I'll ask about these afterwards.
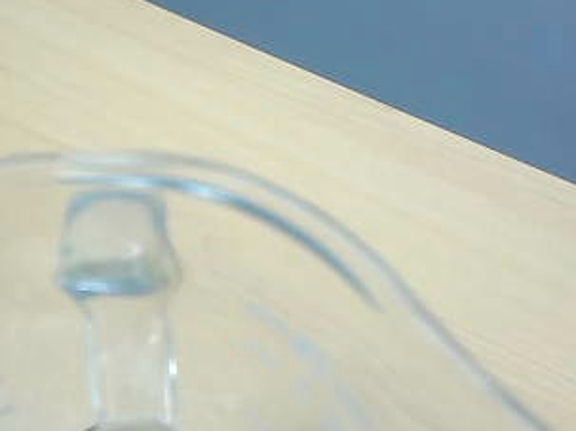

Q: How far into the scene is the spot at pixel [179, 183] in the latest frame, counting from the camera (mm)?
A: About 438 millimeters
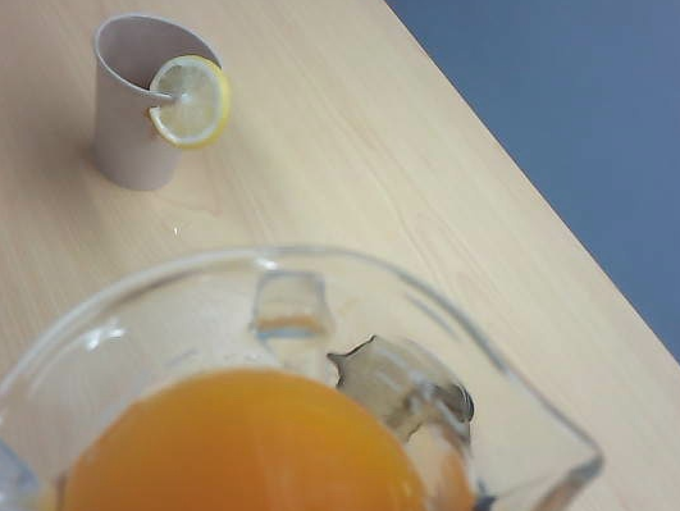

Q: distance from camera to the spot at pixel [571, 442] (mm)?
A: About 440 millimeters
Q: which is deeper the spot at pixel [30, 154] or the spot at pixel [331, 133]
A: The spot at pixel [331, 133]
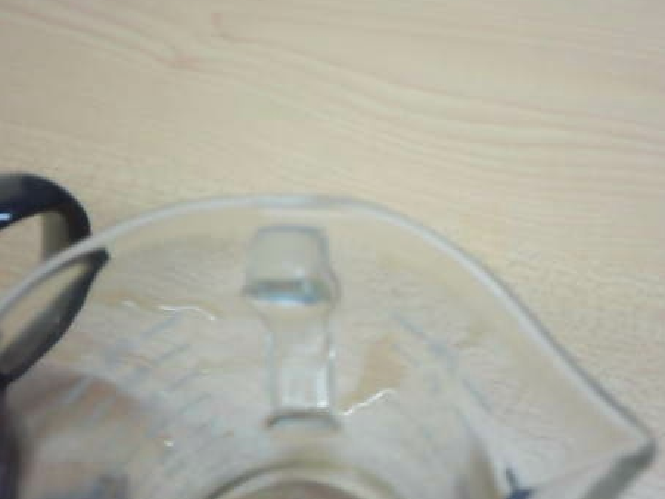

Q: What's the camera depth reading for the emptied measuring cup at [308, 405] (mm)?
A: About 141 millimeters
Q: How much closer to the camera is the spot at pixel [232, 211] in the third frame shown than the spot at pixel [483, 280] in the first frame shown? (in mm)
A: 262 millimeters
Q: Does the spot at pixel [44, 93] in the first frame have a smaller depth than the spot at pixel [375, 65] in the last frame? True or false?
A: False
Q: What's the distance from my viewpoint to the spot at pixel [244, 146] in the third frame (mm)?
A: About 191 millimeters
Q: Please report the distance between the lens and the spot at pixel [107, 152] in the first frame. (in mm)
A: About 441 millimeters
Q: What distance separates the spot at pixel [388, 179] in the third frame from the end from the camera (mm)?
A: About 484 millimeters
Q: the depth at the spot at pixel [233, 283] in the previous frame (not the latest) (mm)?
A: About 393 millimeters
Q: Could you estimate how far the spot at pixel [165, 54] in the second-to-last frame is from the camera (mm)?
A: About 388 millimeters
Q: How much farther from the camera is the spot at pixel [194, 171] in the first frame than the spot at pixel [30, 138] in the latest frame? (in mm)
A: 255 millimeters
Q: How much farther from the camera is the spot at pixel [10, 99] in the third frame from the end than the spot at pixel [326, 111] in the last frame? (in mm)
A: 256 millimeters
